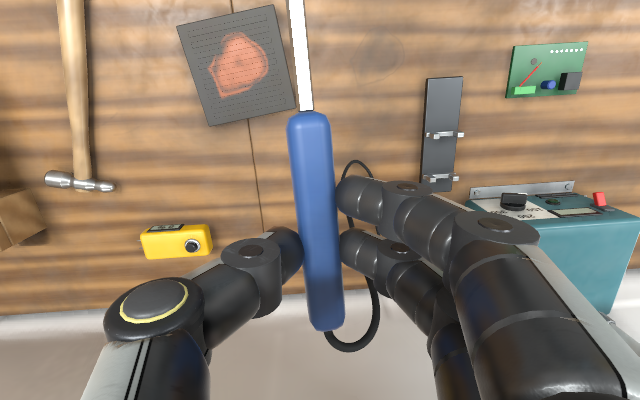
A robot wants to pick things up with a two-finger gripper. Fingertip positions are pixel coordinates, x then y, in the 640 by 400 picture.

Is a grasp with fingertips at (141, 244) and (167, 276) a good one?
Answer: No

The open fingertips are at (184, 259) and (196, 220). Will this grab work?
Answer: Yes

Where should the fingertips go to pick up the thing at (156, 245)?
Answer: [[173, 220], [183, 257]]

